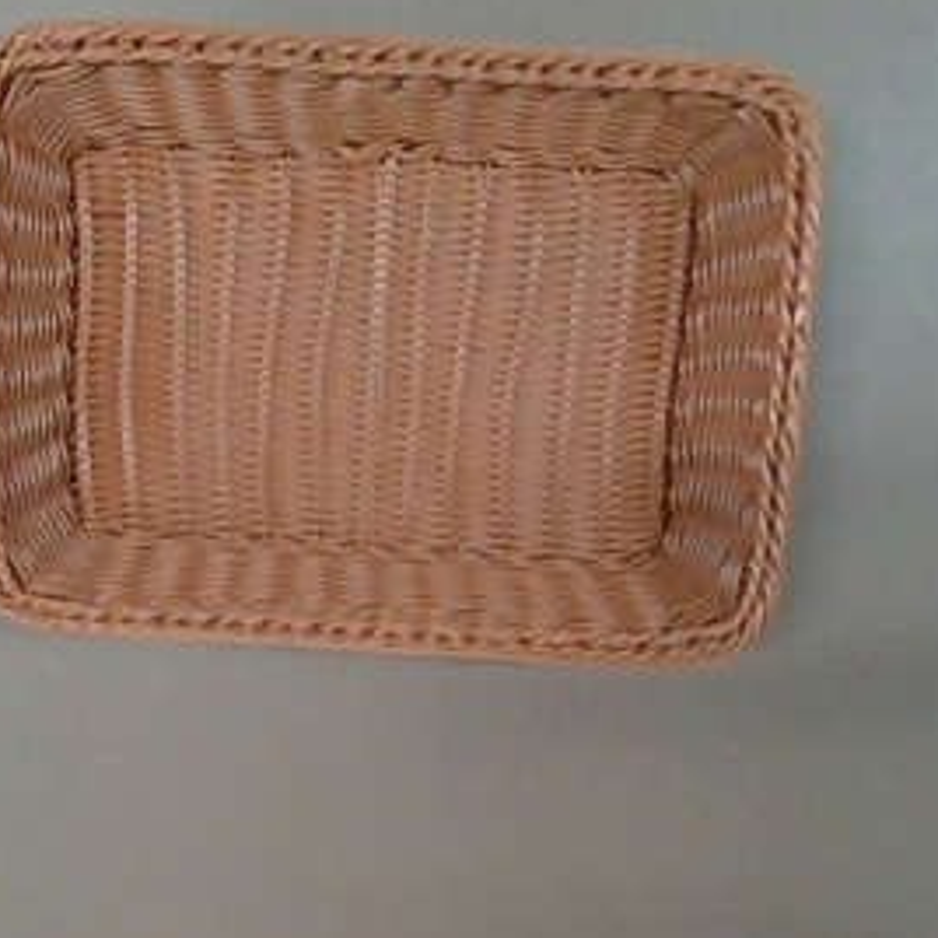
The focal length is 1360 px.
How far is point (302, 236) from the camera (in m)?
0.601
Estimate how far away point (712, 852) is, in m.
0.649
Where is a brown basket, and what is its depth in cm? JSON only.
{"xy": [372, 341], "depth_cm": 60.9}
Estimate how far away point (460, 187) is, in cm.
59.5
